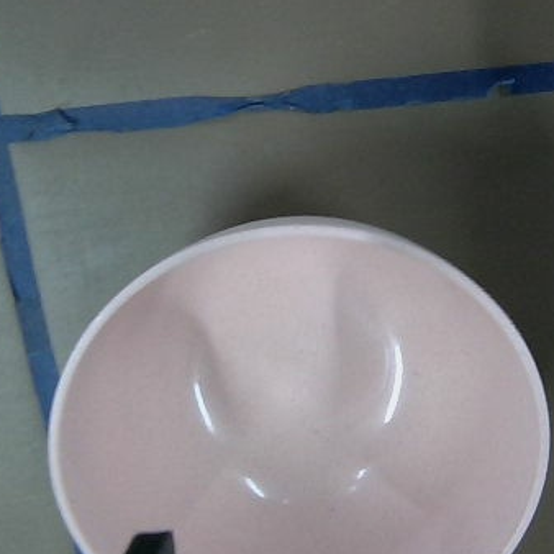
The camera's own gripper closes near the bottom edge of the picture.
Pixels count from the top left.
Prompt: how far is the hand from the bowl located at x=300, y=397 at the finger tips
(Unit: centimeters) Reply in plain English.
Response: Roughly 13.9 cm.

